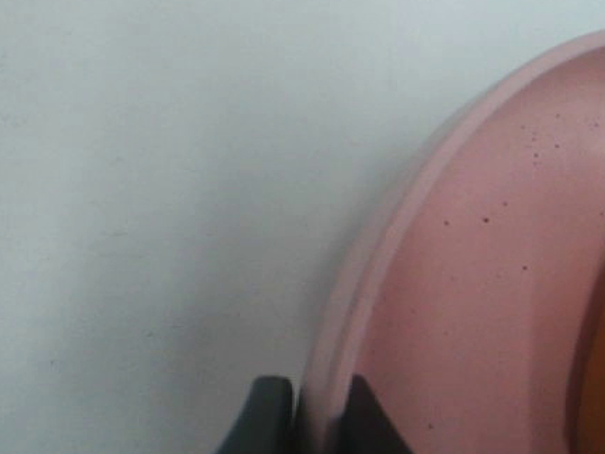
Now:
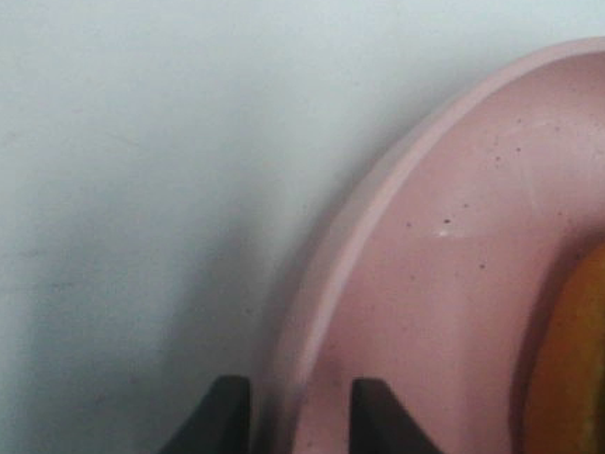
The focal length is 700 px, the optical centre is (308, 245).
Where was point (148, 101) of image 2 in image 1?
[198, 149]
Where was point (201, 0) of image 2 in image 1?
[241, 88]
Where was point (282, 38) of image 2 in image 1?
[295, 115]
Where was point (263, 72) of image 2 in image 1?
[278, 136]
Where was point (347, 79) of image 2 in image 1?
[339, 145]
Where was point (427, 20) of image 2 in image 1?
[406, 108]
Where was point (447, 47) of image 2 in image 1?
[420, 127]
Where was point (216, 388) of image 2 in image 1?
on the gripper
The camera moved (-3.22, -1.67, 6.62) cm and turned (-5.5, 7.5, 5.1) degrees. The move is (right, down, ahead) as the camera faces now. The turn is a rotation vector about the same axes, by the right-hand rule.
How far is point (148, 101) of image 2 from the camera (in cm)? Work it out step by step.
In image 1: (198, 149)
Lens distortion: small
With the camera's turn undone = (198, 149) rotated by (5.5, -7.5, -5.1) degrees = (87, 90)
Shift in x = 87 - 148 = -61 px
Pixels from centre = 87 - 308 = -221 px
Depth = (focal length * move right - pixels from centre * move ahead) / shift = (700 * (-3.22) - (-221) * 6.62) / (-61) = (-2254 - (-1463.02)) / (-61) = -790.98 / (-61) = 13.0 cm
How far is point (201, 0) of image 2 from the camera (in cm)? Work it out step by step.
In image 1: (241, 88)
Lens distortion: small
With the camera's turn undone = (241, 88) rotated by (5.5, -7.5, -5.1) degrees = (126, 22)
Shift in x = 126 - 201 = -75 px
Pixels from centre = 126 - 308 = -182 px
Depth = (focal length * move right - pixels from centre * move ahead) / shift = (700 * (-3.22) - (-182) * 6.62) / (-75) = (-2254 - (-1204.84)) / (-75) = -1049.16 / (-75) = 14.0 cm
